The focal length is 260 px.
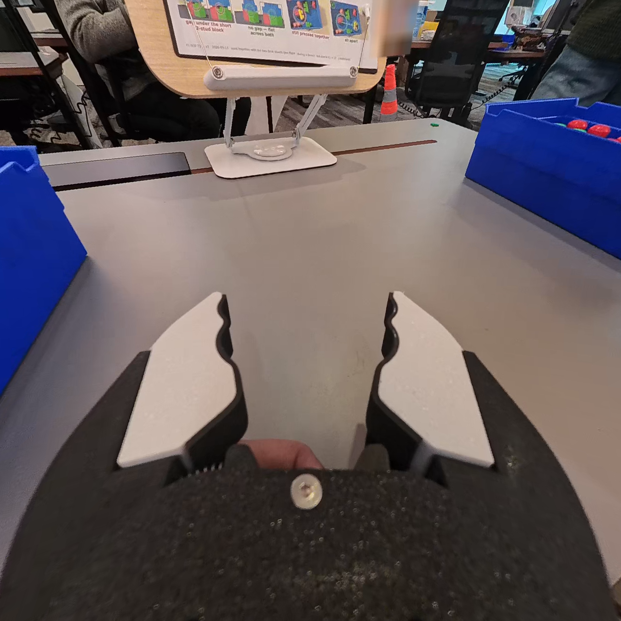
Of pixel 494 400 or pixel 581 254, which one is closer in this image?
pixel 494 400

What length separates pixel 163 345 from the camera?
8.9 cm

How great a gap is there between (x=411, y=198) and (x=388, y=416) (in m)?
0.417

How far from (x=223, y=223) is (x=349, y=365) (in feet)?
0.828

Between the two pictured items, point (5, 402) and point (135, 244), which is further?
point (135, 244)

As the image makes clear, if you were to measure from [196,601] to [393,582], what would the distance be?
0.029 meters

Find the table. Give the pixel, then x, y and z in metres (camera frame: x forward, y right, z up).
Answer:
(302, 235), at (0.328, -0.010, 0.095)

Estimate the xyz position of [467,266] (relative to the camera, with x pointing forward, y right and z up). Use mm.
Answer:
(296, 179, 50)

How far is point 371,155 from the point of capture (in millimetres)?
526

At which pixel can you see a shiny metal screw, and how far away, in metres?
[305,491], 0.052 metres

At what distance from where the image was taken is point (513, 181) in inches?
15.43

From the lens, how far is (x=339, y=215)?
363 millimetres

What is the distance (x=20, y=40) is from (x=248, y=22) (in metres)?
2.766

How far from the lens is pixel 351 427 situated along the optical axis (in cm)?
17.7

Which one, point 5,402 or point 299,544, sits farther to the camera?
point 5,402

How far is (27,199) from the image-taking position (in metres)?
0.209

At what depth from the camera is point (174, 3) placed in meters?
0.296

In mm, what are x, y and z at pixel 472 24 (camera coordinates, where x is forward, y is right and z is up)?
(1942, 1205, 2131)

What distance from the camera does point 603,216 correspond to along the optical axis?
1.024ft
